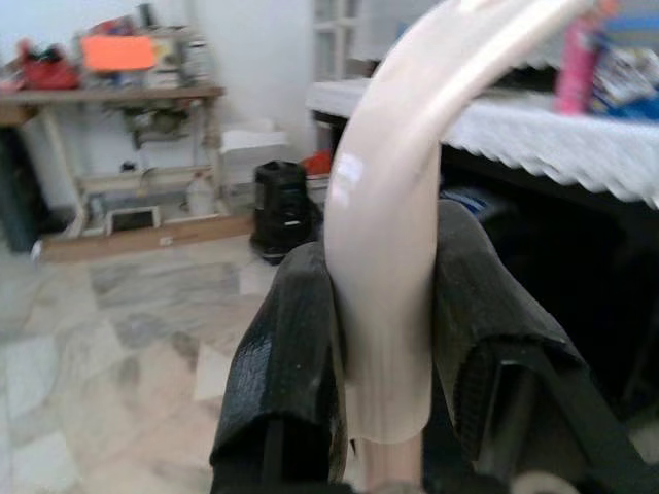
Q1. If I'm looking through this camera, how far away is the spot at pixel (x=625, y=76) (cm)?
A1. 79.9 cm

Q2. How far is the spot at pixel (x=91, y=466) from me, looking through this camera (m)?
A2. 0.957 m

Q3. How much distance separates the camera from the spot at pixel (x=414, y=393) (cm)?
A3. 9.0 cm

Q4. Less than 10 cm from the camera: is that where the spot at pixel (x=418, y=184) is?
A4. yes

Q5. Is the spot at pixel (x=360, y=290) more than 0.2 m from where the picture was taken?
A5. no

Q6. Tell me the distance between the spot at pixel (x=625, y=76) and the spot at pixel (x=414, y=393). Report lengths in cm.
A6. 96.5 cm

